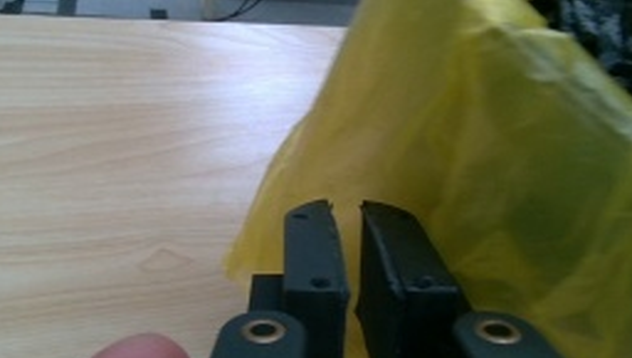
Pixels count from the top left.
- Estimate how far from the lens pixel (497,337) is.
- 6.9 centimetres
- How distant is pixel (77,216) from the yellow bag near (544,179)?
- 20.0 centimetres
- Of the two, pixel (462,211) and pixel (62,87), which is closest to the camera?
- pixel (462,211)
- By what amount is pixel (77,216) deeper than the yellow bag near (544,179)?
- 14.0 centimetres
- At what distance from the camera does pixel (77,203) appear?
- 23.5 centimetres
